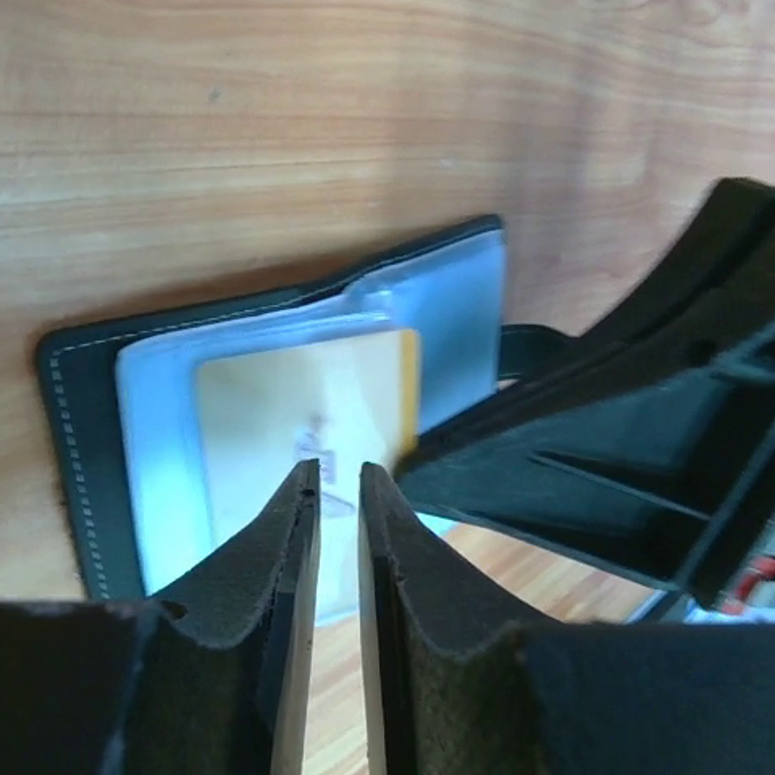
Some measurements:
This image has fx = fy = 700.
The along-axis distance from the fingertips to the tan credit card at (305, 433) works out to 20 millimetres.
